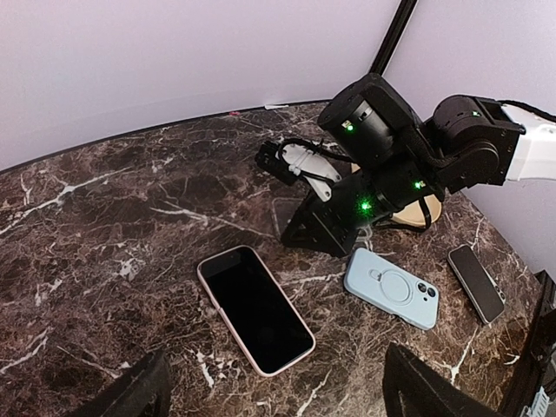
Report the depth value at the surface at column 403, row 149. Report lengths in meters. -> I'd estimate 0.234 m.
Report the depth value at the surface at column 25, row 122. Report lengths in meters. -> I'd estimate 0.340 m.
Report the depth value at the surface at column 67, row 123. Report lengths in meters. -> I'd estimate 0.396 m.
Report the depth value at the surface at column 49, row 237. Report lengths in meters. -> I'd estimate 0.303 m.
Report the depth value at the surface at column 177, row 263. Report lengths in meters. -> I'd estimate 0.337 m.
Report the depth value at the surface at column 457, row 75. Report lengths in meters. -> I'd estimate 0.604 m.
